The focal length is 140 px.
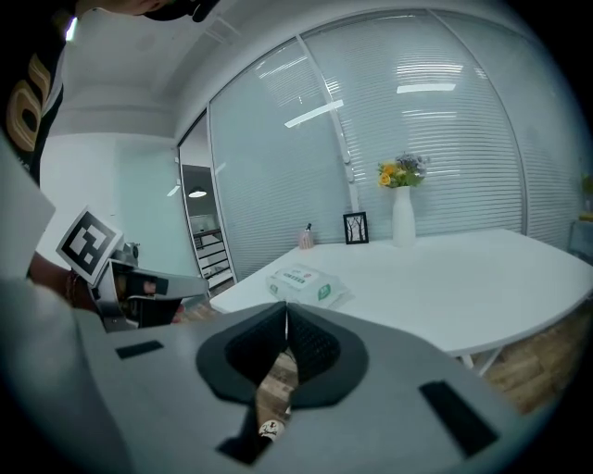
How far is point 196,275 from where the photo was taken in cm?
170.9

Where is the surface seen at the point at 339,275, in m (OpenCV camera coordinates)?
(0.143, 0.112, 0.375)

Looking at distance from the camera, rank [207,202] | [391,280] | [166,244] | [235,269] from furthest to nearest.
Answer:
[207,202], [166,244], [235,269], [391,280]

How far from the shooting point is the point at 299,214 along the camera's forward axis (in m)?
0.828

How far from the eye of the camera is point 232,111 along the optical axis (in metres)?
0.921

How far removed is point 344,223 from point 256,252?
69.3 cm

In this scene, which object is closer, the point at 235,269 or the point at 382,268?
the point at 382,268

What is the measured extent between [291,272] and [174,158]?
7.684 ft

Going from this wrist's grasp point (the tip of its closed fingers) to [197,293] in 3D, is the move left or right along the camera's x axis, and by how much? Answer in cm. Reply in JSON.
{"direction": "left", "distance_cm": 11.5}

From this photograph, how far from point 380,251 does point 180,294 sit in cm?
59.0

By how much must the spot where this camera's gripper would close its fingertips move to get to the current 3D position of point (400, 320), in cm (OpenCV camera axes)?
(18.8, 8.5, 6.4)

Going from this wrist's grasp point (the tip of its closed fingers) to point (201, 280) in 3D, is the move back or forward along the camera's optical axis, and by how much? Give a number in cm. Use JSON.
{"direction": "forward", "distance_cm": 6.6}

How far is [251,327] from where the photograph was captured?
71 millimetres

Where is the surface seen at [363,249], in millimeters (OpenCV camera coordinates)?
(313, 57, 544)

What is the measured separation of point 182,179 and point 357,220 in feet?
7.287

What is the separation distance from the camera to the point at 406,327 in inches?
6.07

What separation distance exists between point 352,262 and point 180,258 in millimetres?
1976

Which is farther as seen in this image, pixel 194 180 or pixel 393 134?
pixel 194 180

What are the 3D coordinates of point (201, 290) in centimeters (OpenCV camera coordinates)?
(-12.0, 7.4, 16.5)

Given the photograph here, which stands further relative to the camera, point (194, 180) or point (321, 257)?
point (194, 180)

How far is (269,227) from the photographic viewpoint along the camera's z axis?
3.150ft

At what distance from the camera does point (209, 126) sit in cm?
108.1

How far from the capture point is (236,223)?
1.117 m

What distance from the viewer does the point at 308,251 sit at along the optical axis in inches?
26.99

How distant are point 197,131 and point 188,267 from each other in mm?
1825

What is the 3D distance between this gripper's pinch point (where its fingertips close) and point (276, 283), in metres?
0.217

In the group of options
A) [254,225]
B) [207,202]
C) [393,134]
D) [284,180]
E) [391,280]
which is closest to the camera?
[391,280]
